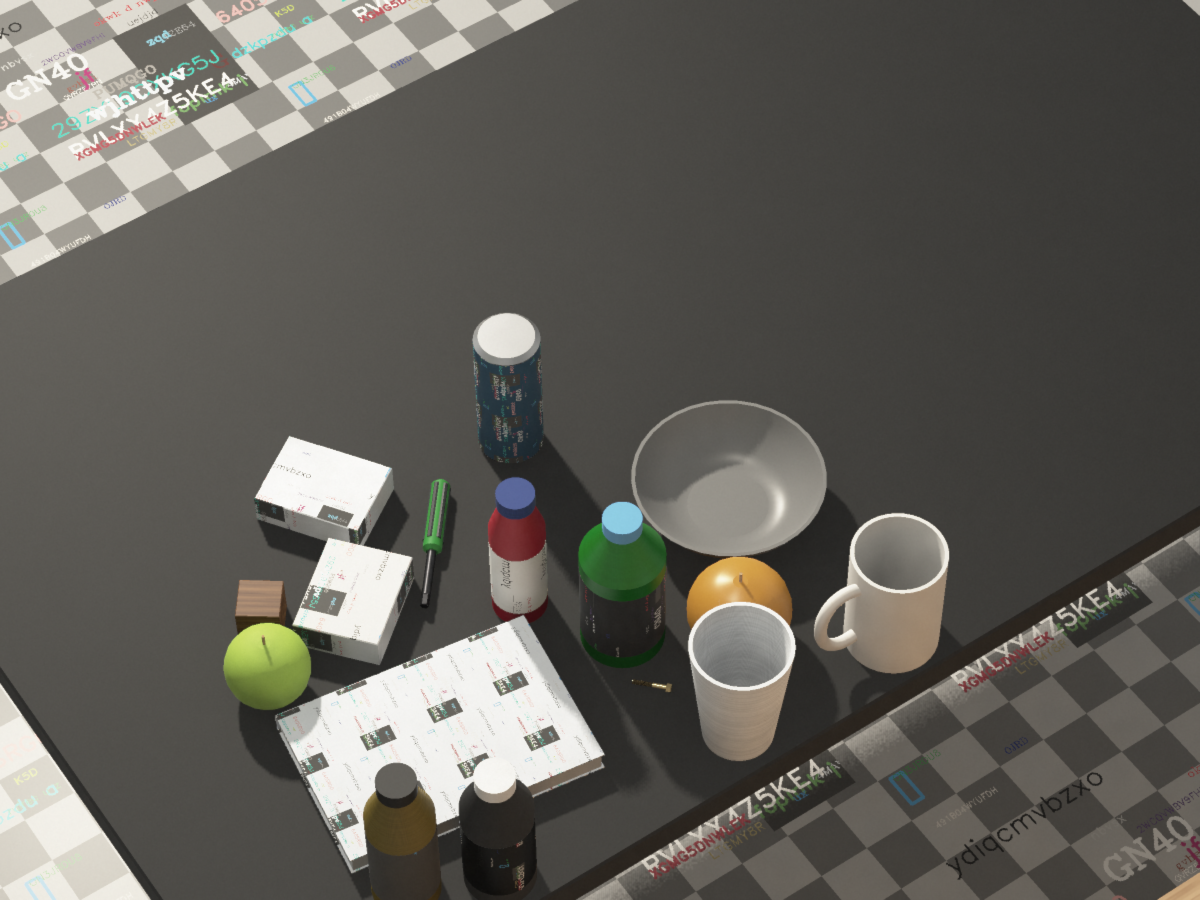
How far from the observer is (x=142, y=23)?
13.067 feet

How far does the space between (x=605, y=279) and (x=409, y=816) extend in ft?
2.061

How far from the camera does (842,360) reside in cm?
286.2

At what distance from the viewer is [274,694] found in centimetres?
261.8

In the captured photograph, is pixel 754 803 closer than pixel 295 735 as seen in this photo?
No

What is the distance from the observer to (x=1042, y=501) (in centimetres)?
277.2

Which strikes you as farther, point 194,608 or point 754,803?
point 754,803

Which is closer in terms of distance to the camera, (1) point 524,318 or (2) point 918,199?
(1) point 524,318

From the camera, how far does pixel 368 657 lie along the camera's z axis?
2.676m

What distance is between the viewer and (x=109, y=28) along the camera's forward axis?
3.978 metres

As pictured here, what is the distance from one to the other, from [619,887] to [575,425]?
635 millimetres

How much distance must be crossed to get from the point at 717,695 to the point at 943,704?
90.1 cm

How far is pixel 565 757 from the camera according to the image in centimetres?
260.6

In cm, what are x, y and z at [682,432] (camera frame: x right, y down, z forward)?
(6.6, -1.4, 278.4)

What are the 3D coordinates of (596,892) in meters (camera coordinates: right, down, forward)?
(-0.003, 0.418, 3.281)

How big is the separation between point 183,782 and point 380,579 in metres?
0.222

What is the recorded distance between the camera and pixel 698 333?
9.450 feet
